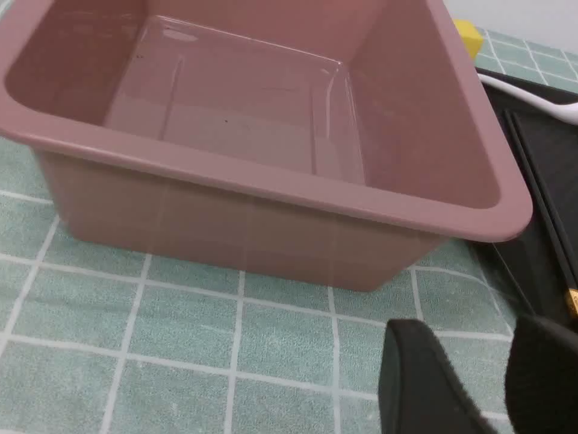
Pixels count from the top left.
[INFO] distance pixel (x=40, y=126) to the pink container @ (x=257, y=174): 7.4 centimetres
[INFO] distance pixel (x=416, y=268) to pixel (x=144, y=260): 14.9 centimetres
[INFO] distance pixel (x=494, y=198) to pixel (x=326, y=100): 20.1 centimetres
[INFO] distance pixel (x=472, y=173) to pixel (x=547, y=365): 16.5 centimetres
[INFO] camera proximity pixel (x=547, y=365) vs the pink container @ (x=257, y=174): pixel (x=547, y=365)
[INFO] closer to viewer pixel (x=472, y=173) vs pixel (x=40, y=126): pixel (x=40, y=126)
[INFO] pixel (x=494, y=198) camera distance: 23.4 centimetres
[INFO] range delta pixel (x=326, y=100) minus pixel (x=416, y=268): 10.0 centimetres
